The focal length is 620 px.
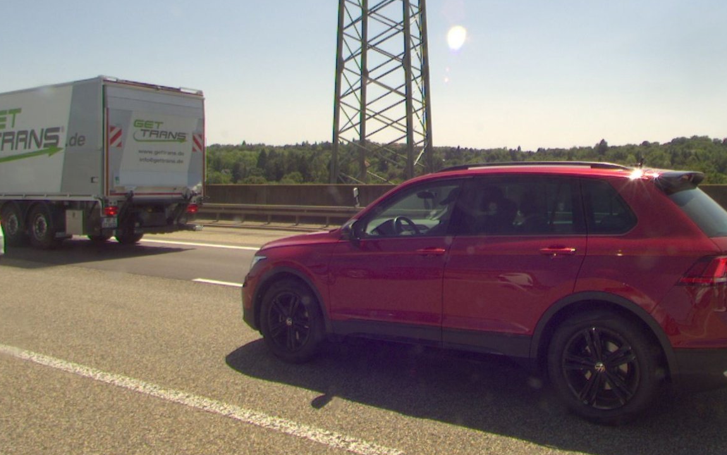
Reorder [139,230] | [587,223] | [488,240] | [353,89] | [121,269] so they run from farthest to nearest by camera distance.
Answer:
[353,89] > [139,230] > [121,269] > [488,240] > [587,223]

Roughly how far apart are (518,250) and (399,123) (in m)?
49.2

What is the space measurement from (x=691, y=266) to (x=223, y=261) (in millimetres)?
10328

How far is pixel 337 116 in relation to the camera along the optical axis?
1891 inches

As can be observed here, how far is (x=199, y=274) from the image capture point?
10.8 m

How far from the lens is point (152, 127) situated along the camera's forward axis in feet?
46.7

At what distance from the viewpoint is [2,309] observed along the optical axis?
319 inches

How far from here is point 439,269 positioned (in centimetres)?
447

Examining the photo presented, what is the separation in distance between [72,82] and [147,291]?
6.99m

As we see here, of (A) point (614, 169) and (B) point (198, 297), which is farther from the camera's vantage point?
(B) point (198, 297)

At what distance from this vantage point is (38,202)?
612 inches

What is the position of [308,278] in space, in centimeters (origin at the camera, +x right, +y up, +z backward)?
(-44, -40, -522)

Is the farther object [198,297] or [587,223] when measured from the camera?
[198,297]

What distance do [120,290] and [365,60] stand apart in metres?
46.0

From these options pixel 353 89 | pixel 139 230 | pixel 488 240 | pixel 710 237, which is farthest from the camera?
pixel 353 89

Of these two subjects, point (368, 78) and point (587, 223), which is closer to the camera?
point (587, 223)

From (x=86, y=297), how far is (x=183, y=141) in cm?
679

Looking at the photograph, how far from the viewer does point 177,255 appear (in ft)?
44.6

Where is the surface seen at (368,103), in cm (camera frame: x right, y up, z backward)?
(51, 1025, -5316)

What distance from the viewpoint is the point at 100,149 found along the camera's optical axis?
44.4 feet

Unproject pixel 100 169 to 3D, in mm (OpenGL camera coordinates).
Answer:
(-5466, 1195, -13652)

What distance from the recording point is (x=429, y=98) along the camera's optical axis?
51314 mm

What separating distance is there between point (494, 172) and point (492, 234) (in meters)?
0.47
